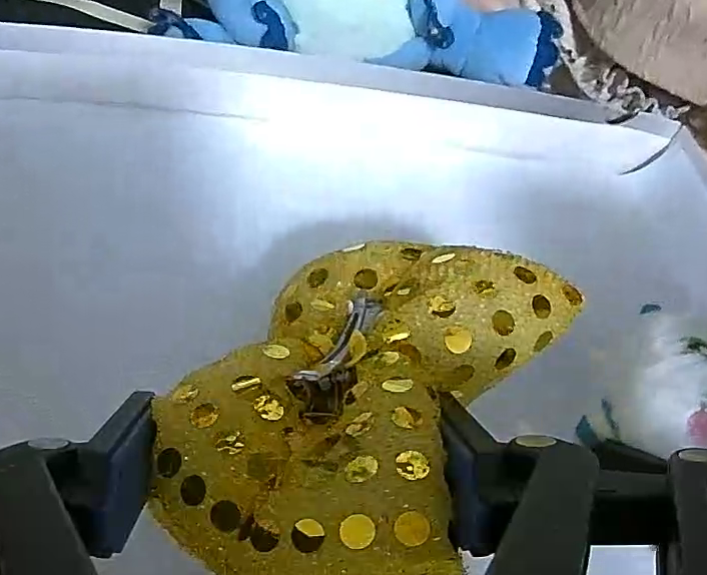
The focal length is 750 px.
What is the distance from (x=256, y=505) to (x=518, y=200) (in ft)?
0.606

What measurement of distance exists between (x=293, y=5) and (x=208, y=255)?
101 millimetres

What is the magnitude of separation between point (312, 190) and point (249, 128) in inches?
1.24

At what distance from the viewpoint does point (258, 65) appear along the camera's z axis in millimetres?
243

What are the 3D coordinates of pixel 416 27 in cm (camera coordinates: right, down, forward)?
(2.4, -9.5, 26.3)

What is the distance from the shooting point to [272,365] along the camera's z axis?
0.148 meters

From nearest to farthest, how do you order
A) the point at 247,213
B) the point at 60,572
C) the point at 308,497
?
1. the point at 60,572
2. the point at 308,497
3. the point at 247,213

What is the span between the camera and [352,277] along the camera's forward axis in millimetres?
179

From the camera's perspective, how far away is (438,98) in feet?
0.880

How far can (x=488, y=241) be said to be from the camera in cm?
25.9

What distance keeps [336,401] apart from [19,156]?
0.469 feet

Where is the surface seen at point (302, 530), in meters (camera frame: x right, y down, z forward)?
(-0.008, 0.040, 0.119)

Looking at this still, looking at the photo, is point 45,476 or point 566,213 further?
point 566,213

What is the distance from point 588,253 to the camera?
0.271m

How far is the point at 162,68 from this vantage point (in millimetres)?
233

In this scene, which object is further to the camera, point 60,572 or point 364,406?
point 364,406

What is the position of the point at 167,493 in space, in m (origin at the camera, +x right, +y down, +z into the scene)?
(-0.032, 0.037, 0.126)

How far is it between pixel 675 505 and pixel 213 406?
8.4cm

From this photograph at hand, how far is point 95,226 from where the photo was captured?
8.29 inches

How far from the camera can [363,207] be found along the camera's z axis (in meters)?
0.247

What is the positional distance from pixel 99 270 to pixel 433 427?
4.55 inches

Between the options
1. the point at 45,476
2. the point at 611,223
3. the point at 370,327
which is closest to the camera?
the point at 45,476

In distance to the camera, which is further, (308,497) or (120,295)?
(120,295)
